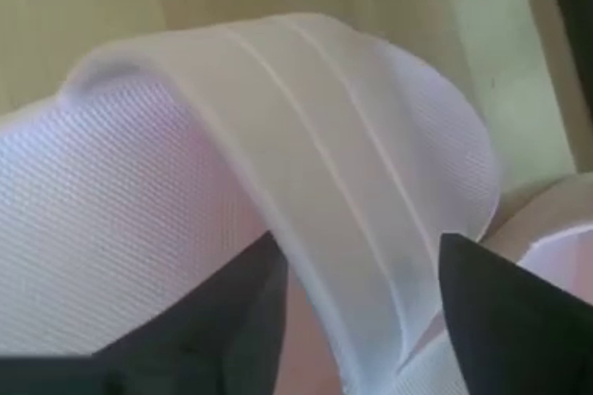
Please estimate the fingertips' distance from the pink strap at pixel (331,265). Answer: That's about 0.7 cm.
